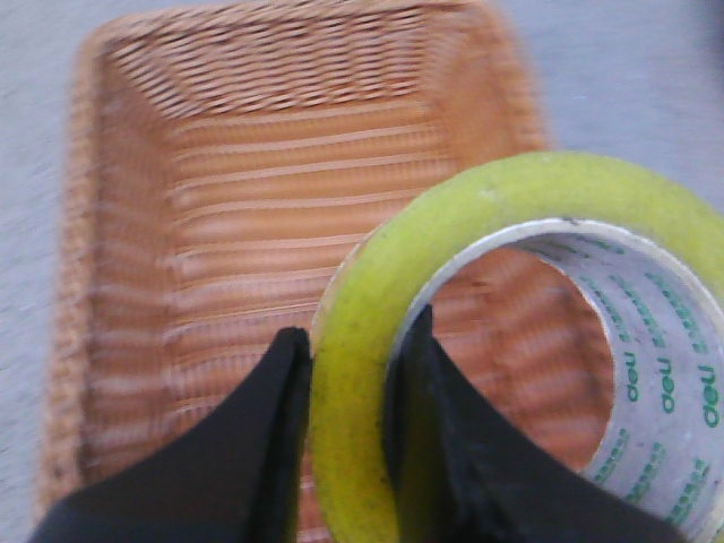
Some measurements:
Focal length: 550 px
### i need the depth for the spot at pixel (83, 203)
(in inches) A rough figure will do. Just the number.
10

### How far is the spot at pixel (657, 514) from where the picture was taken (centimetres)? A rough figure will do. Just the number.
13

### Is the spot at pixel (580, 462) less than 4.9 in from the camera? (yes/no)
No.

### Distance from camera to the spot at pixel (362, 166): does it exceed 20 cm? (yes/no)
Yes.

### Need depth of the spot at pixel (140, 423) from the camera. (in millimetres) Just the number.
258

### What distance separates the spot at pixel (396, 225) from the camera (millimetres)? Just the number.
115

